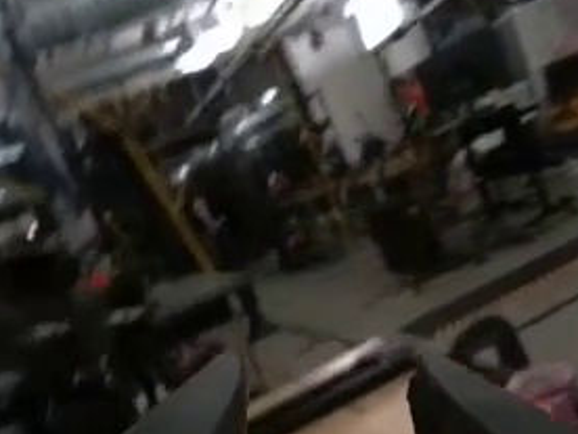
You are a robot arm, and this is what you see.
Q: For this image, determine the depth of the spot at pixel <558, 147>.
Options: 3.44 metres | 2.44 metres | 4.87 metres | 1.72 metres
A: 4.87 metres
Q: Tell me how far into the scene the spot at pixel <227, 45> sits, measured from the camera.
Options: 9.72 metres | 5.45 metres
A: 5.45 metres
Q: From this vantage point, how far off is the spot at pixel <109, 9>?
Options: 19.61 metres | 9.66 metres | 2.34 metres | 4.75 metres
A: 4.75 metres
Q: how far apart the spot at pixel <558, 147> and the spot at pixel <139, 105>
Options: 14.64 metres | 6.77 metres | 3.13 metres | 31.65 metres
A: 3.13 metres
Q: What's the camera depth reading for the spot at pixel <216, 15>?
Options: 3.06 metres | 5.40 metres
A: 5.40 metres
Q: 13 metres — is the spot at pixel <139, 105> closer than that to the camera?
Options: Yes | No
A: Yes
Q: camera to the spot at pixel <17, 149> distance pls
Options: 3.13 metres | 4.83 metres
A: 4.83 metres
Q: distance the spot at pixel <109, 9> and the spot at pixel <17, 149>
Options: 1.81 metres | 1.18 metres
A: 1.18 metres
